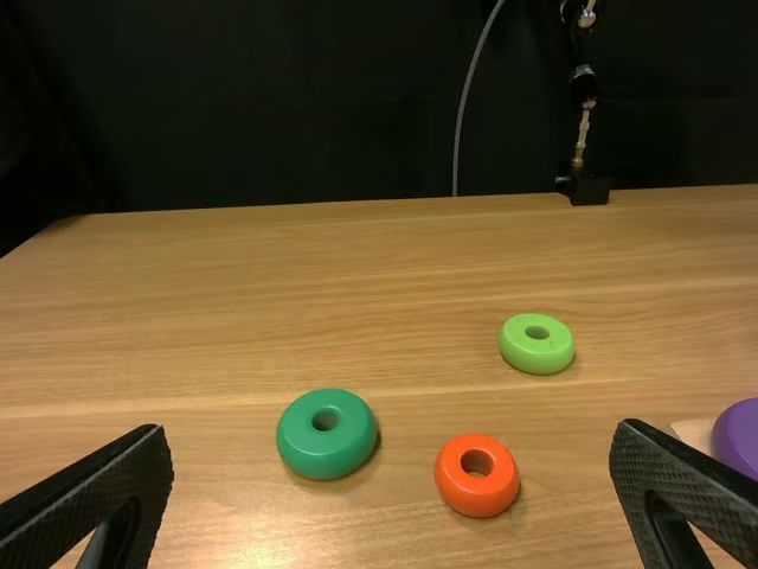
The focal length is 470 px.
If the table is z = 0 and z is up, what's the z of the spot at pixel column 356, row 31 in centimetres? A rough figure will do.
20 centimetres

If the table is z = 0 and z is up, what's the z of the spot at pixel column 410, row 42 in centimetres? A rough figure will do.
18 centimetres

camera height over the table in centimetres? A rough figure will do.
22 centimetres

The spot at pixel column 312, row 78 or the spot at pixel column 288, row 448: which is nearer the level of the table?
the spot at pixel column 288, row 448

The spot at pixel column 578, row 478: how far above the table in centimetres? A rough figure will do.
0 centimetres

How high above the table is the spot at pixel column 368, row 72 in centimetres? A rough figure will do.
14 centimetres

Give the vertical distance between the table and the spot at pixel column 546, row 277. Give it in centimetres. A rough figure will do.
0 centimetres

